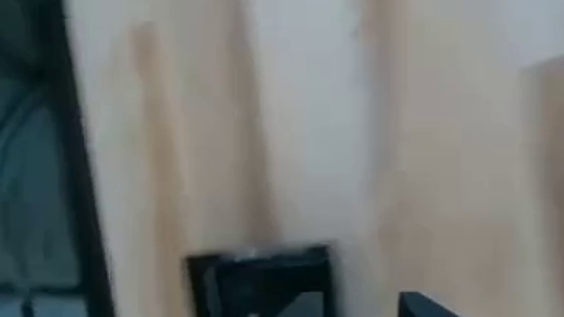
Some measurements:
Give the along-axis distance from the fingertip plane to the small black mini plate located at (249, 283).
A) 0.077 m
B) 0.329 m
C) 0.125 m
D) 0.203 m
A
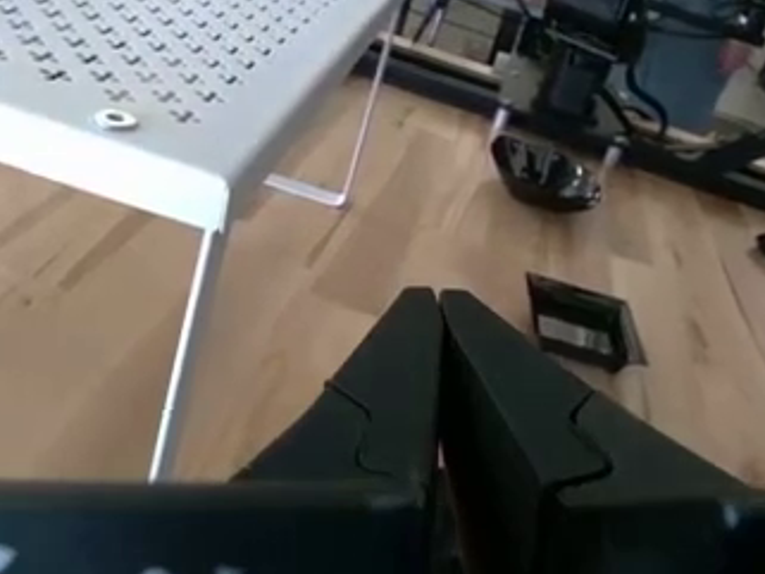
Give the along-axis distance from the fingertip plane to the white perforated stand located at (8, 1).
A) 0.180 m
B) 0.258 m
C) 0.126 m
C
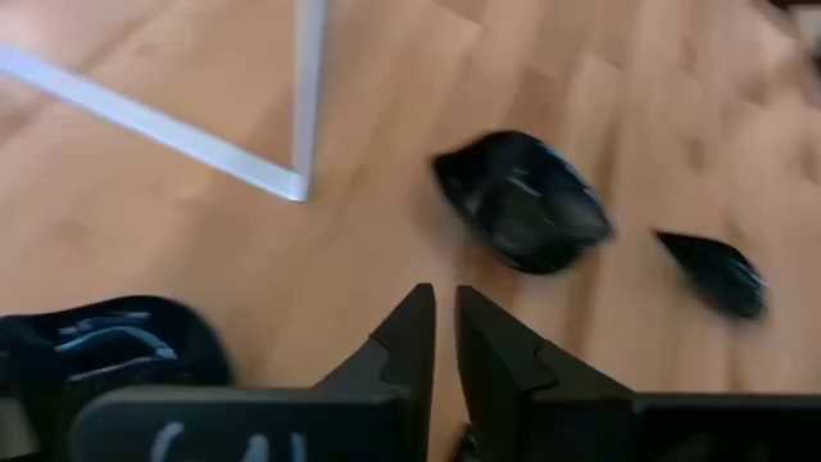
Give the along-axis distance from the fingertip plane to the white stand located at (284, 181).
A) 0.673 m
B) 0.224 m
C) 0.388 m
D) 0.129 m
D
